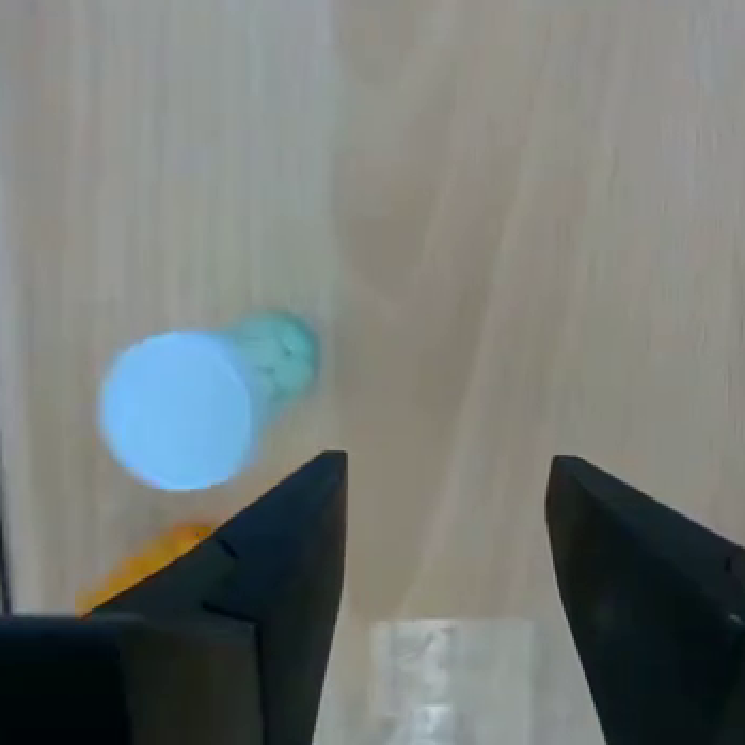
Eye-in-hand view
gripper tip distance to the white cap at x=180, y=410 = 1.9 inches.
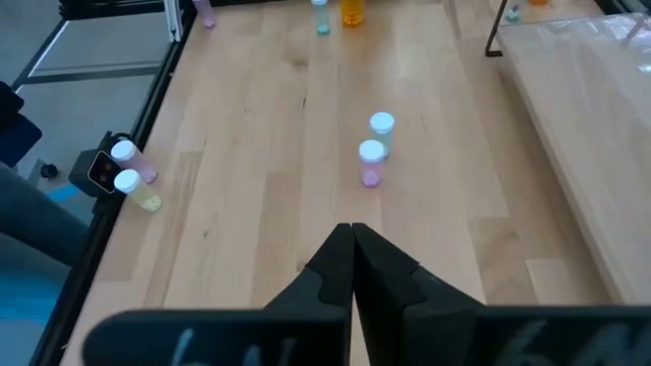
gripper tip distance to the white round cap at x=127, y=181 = 13.7 inches.
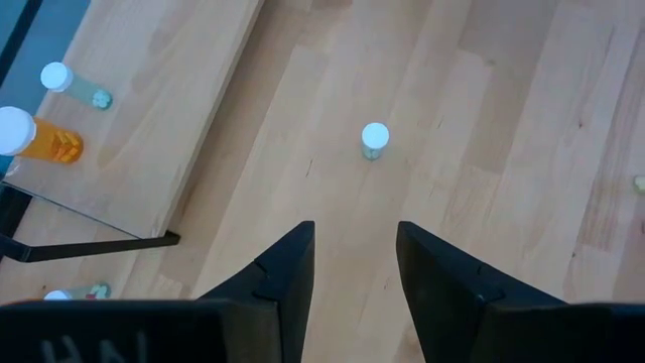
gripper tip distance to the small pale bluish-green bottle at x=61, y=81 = 13.7 inches.
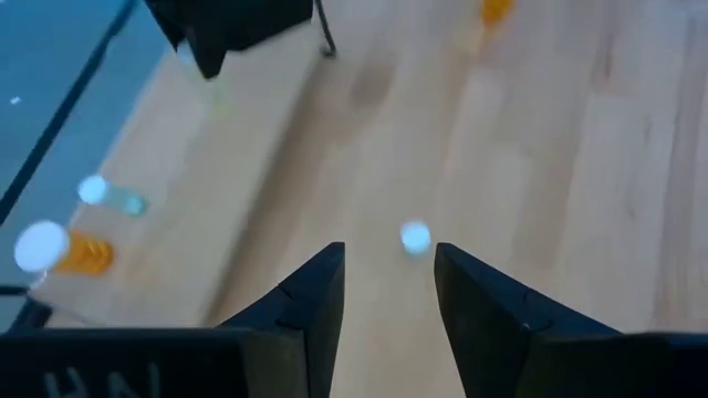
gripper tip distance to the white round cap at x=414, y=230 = 9.3 inches.
